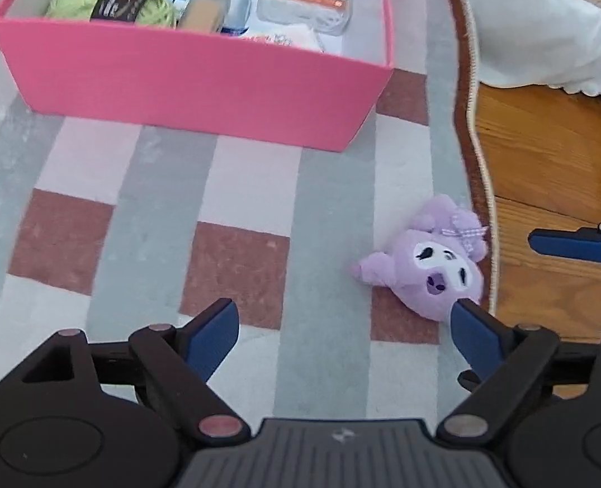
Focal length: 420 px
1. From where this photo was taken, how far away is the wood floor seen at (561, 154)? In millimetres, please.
415 mm.
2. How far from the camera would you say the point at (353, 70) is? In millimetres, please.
242 mm.
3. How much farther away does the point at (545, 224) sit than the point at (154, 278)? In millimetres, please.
100 mm.
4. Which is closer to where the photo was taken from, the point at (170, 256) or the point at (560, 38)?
The point at (170, 256).
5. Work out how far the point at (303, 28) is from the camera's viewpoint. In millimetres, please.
346 mm.
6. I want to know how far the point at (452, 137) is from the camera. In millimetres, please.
374 mm.
